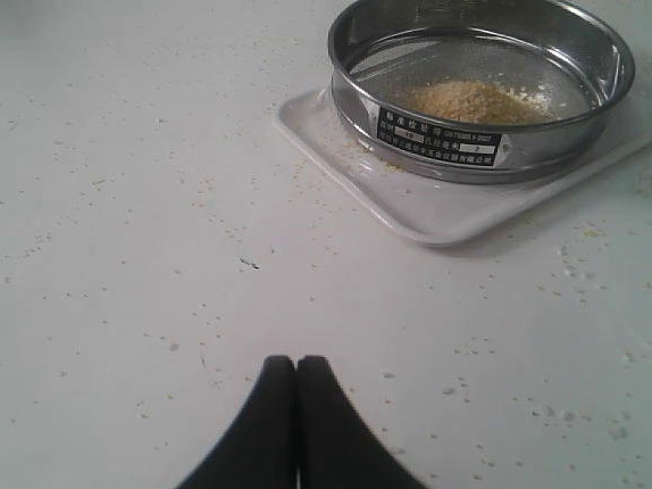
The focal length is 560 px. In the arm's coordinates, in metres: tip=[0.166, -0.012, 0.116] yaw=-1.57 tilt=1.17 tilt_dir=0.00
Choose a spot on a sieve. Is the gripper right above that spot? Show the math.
Sieve: pixel (544, 50)
Spot straight below the gripper: below the image
Offset right in the image ~ 0.200 m
Offset up in the image ~ 0.361 m
Image right, in the arm's axes = (cos(yaw), sin(yaw)) = (cos(-1.57), sin(-1.57)) = (0.001, -1.000)
Image up, in the arm's axes = (-sin(yaw), cos(yaw)) = (1.000, 0.001)
Move = offset right * image right + offset up * image up = 0.200 * (0.001, -1.000) + 0.361 * (1.000, 0.001) = (0.361, -0.200) m
Target = tip + move = (0.166, -0.012) + (0.361, -0.200) = (0.527, -0.212) m
Length of the move = sqrt(0.361**2 + (-0.200)**2) = 0.413 m
Lined up (within 0.02 m)? 0.413 >= 0.02, so no
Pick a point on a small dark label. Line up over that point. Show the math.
Small dark label: pixel (423, 139)
Spot straight below the gripper: below the image
Offset right in the image ~ 0.082 m
Offset up in the image ~ 0.229 m
Image right, in the arm's axes = (cos(yaw), sin(yaw)) = (cos(-1.57), sin(-1.57)) = (0.001, -1.000)
Image up, in the arm's axes = (-sin(yaw), cos(yaw)) = (1.000, 0.001)
Move = offset right * image right + offset up * image up = 0.082 * (0.001, -1.000) + 0.229 * (1.000, 0.001) = (0.229, -0.082) m
Target = tip + move = (0.166, -0.012) + (0.229, -0.082) = (0.395, -0.094) m
Length of the move = sqrt(0.229**2 + (-0.082)**2) = 0.243 m
Lined up before the move (within 0.02 m)? 0.243 >= 0.02, so no
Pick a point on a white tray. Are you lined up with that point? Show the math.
White tray: pixel (428, 210)
Spot straight below the gripper: below the image
Offset right in the image ~ 0.087 m
Offset up in the image ~ 0.201 m
Image right, in the arm's axes = (cos(yaw), sin(yaw)) = (cos(-1.57), sin(-1.57)) = (0.001, -1.000)
Image up, in the arm's axes = (-sin(yaw), cos(yaw)) = (1.000, 0.001)
Move = offset right * image right + offset up * image up = 0.087 * (0.001, -1.000) + 0.201 * (1.000, 0.001) = (0.201, -0.087) m
Target = tip + move = (0.166, -0.012) + (0.201, -0.087) = (0.367, -0.099) m
Length of the move = sqrt(0.201**2 + (-0.087)**2) = 0.219 m
Lined up (within 0.02 m)? 0.219 >= 0.02, so no
